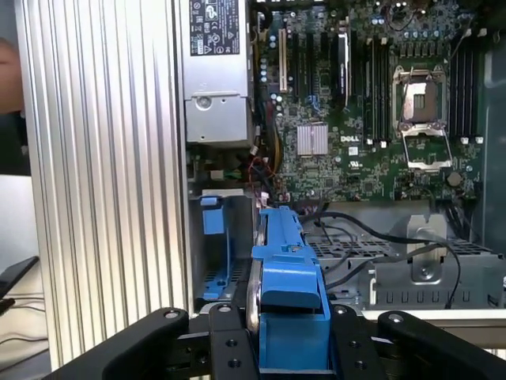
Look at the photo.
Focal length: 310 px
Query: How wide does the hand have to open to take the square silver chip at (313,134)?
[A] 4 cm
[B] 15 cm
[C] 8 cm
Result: A
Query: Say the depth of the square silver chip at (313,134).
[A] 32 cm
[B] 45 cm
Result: B
